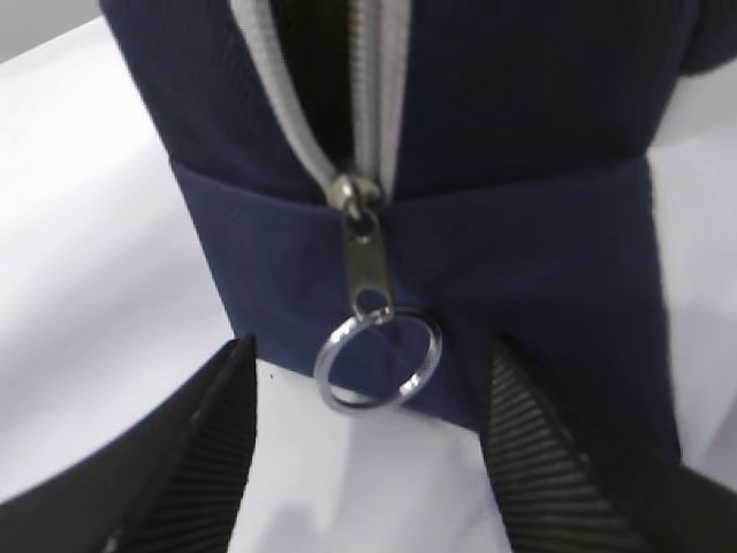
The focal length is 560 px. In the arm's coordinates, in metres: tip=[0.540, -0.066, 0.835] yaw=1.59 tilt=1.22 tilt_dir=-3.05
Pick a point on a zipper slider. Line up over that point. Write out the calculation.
Zipper slider: pixel (354, 195)
Spot straight below the gripper: (405, 496)
Error right in the image ≈ 0.005 m (measured in the arm's xy plane; from this camera angle, the point appears left of the landing spot)
Error up in the image ≈ 0.011 m
Image right, in the arm's axes = (cos(yaw), sin(yaw)) = (cos(1.59), sin(1.59)) = (-0.019, 1.000)
Image up, in the arm's axes = (-sin(yaw), cos(yaw)) = (-1.000, -0.019)
Move = error right × image right + error up × image up = 0.005 × (-0.019, 1.000) + 0.011 × (-1.000, -0.019) = (-0.011, 0.005) m
New position = tip + move = (0.540, -0.066) + (-0.011, 0.005) = (0.529, -0.061) m
Distance to move = √((-0.011)² + 0.005²) = 0.012 m
Already lined up (within 0.02 m)? 0.012 < 0.02, so yes
